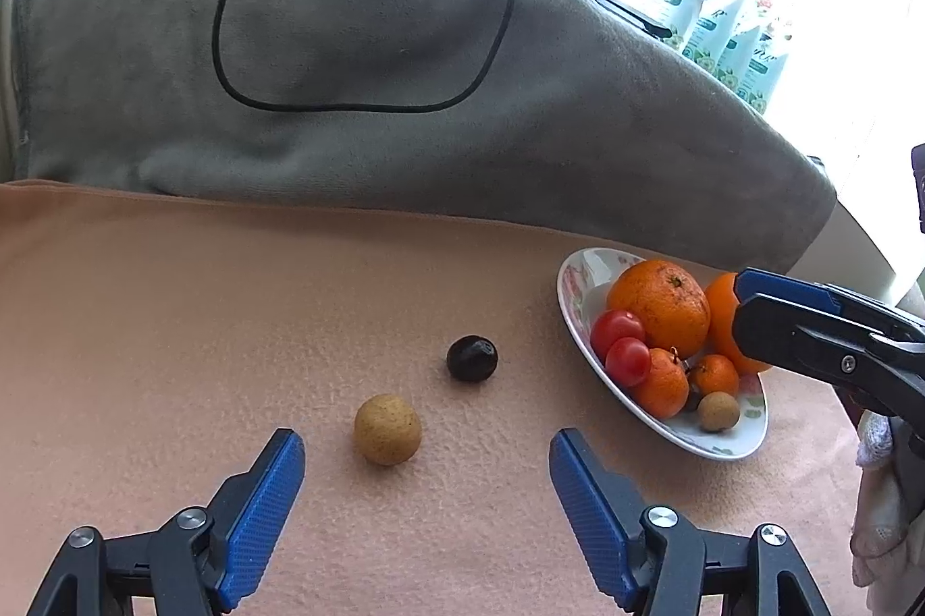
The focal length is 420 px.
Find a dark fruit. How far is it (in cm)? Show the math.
Pixel: (470, 359)
Edge pixels: (447, 354), (497, 363)
Apparent size = sqrt((497 - 447)^2 + (363 - 354)^2) = 51 px
Physical size ≈ 2.4 cm
Depth = focal length * physical size / apparent size = 420 * 2.4 / 51 = 19.8 cm
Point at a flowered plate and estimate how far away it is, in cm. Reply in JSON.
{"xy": [587, 274], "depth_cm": 26.8}
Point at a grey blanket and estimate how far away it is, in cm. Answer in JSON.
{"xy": [591, 130], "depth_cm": 23.8}
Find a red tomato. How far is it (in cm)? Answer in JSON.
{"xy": [628, 361], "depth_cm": 19.0}
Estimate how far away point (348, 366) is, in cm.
19.4
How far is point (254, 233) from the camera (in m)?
0.240
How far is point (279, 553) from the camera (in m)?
0.127
